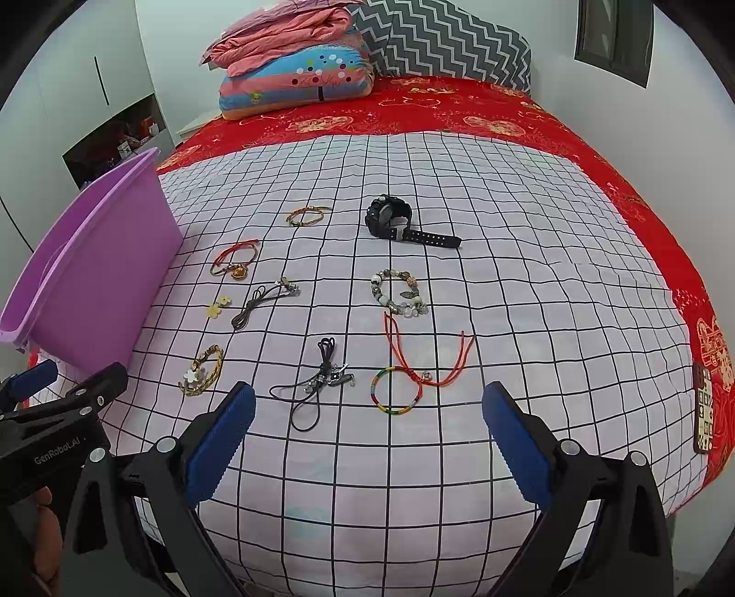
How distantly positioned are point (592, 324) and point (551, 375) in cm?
10.7

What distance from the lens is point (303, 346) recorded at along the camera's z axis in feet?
0.971

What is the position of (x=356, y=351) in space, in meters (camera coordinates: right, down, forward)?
(-0.013, 0.040, 0.289)

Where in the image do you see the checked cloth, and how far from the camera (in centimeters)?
(506,276), 33.4 centimeters

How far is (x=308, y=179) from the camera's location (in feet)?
1.655

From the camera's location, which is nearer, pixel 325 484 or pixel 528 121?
pixel 325 484

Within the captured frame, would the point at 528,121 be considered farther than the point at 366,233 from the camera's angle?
Yes

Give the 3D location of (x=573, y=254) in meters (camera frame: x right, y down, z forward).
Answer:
(0.318, -0.091, 0.349)

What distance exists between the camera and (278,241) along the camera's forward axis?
0.394 metres

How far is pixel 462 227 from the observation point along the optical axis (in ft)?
1.292

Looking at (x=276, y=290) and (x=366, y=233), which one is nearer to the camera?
(x=276, y=290)

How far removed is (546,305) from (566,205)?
0.962ft

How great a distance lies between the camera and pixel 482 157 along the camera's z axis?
545 mm

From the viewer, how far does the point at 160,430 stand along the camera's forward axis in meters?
0.235

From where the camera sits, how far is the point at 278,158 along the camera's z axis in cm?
58.2

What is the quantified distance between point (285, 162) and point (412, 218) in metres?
0.361

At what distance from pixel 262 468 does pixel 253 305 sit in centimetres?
19.5

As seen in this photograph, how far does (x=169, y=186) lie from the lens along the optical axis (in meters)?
0.594
